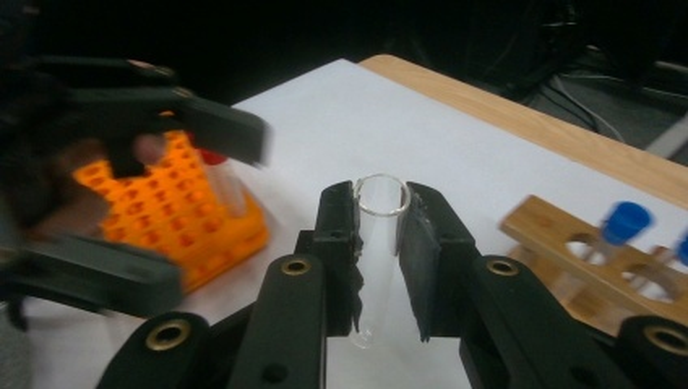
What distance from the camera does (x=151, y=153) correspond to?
16.9cm

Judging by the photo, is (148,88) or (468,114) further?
(468,114)

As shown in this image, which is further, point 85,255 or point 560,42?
point 560,42

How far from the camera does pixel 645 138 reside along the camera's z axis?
133.8 centimetres

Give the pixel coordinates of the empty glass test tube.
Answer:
(374, 250)

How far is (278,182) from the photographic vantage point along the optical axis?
0.394 meters

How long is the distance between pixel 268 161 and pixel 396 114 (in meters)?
0.181

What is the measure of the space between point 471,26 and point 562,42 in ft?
1.761

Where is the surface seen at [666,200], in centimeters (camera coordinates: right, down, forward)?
(32.3, 0.5, 34.9)

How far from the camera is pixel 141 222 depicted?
30.7 centimetres

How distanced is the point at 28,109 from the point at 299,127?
0.348 m

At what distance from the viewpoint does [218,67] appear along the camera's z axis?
3.117 feet

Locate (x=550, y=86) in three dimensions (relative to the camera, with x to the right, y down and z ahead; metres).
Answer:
(0.988, -0.515, 1.661)

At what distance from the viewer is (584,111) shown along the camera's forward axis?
1496 mm

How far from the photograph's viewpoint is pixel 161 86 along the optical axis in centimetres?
17.5

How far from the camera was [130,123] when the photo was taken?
0.158 metres

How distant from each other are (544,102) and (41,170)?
5.939 feet
